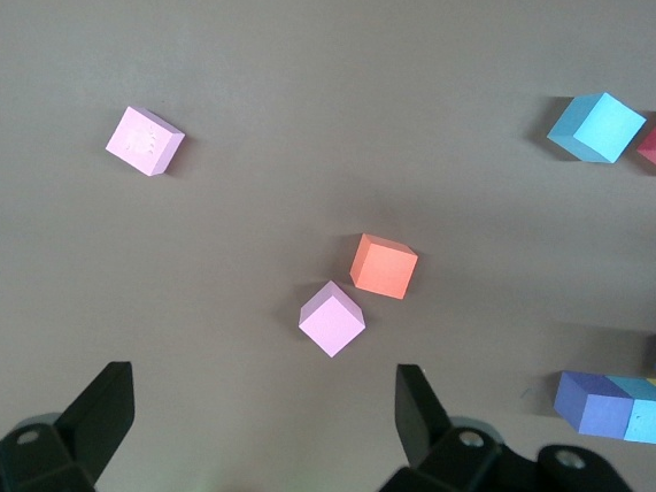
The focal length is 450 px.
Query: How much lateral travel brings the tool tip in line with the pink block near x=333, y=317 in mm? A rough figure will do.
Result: Just about 62mm to the right.
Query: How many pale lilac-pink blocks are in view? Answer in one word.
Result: Two
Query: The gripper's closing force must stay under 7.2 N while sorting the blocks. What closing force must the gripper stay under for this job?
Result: 7.2 N
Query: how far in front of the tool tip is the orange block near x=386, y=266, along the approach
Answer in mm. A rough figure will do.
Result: 386mm or so.
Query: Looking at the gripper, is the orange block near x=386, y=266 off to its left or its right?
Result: Right!
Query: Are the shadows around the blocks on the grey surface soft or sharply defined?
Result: The shadows are mostly soft and blurred at the edges.
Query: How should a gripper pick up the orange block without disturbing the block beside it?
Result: Line the jaws up with two opposite faces that are clear of its neighbour, then close gently.
